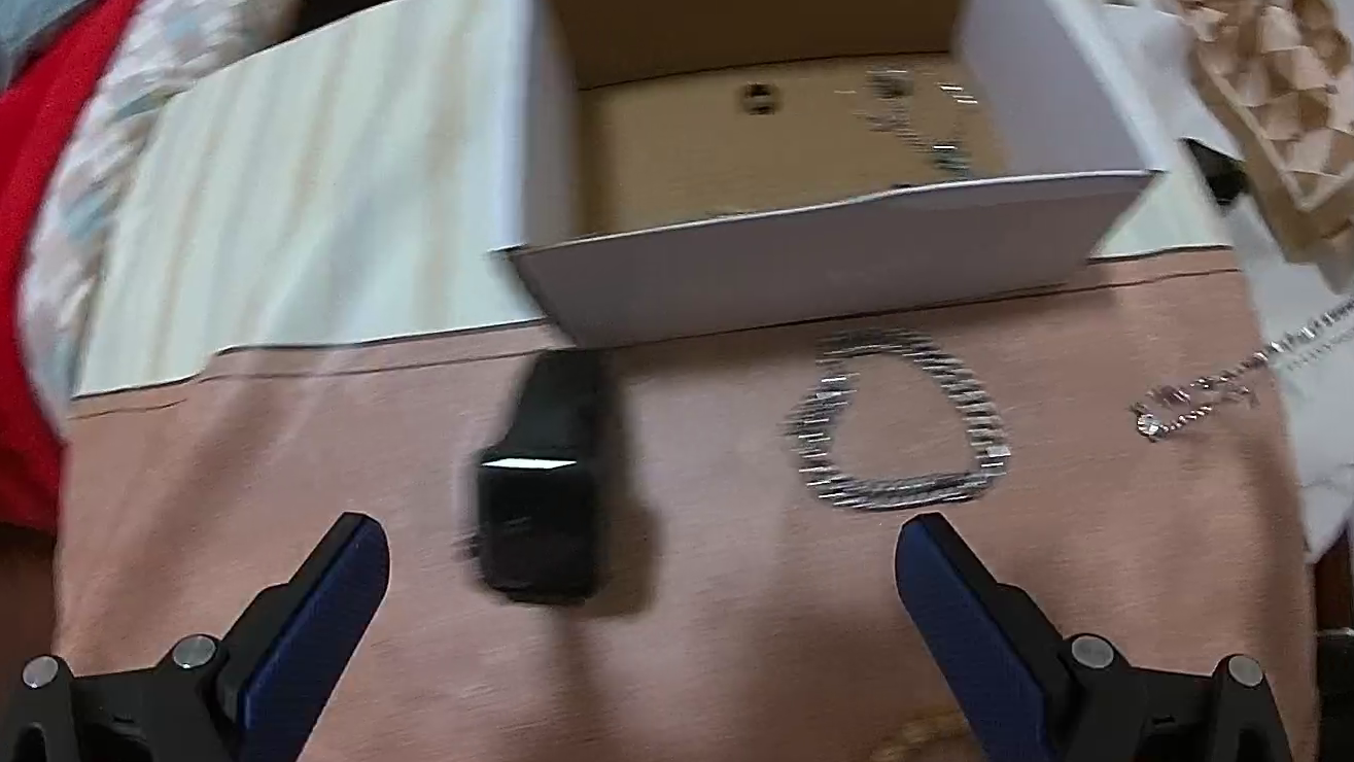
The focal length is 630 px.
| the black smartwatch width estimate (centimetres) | 3 |
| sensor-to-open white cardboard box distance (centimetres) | 16 |
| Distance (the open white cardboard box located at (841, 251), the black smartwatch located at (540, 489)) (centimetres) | 10 |
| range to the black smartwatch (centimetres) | 14 |
